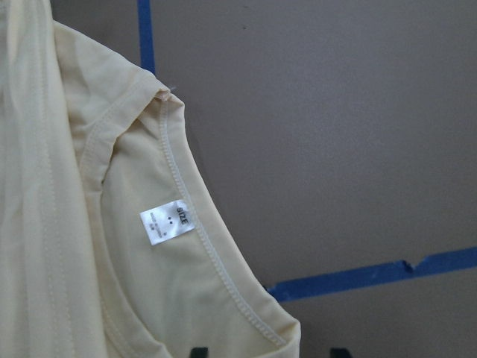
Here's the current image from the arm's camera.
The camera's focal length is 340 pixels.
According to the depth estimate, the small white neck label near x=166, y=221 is 19.7 centimetres from the camera.
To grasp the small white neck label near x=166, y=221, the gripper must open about 2.7 centimetres.
